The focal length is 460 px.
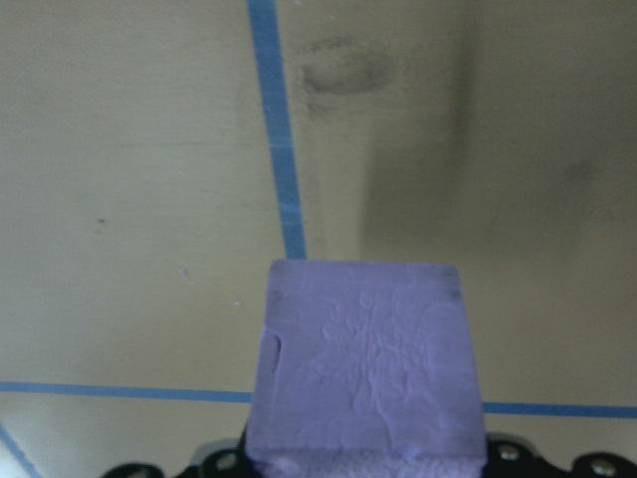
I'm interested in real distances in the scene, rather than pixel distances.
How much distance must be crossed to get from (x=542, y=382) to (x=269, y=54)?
0.22 m

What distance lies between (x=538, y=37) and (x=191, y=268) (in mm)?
178

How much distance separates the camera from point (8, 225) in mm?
227

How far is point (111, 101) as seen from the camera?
18.5 centimetres

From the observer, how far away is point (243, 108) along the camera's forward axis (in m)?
0.18

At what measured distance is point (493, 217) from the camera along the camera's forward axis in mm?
196

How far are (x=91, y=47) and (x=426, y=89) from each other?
0.13 m

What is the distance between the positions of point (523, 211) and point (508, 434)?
0.519ft

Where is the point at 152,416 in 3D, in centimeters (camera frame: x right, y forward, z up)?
(-11.4, 30.8, -12.0)

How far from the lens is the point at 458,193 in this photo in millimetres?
192

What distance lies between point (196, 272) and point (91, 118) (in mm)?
85

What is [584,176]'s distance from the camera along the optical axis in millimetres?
182

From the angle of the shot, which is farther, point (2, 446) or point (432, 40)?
point (2, 446)

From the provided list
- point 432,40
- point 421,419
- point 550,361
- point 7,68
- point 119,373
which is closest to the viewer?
point 421,419

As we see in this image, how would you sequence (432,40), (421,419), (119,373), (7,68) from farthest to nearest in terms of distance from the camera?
(119,373), (7,68), (432,40), (421,419)

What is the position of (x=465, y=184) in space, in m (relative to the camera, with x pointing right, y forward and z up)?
(0.059, 0.189, 0.022)

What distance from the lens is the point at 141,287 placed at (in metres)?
0.24

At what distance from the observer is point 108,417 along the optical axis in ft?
1.03

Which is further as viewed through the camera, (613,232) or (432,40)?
(613,232)

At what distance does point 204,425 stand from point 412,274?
230 mm

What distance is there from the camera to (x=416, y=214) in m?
0.20

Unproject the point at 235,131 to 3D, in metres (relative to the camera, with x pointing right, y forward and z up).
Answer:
(-0.035, 0.187, 0.043)

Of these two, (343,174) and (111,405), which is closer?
(343,174)
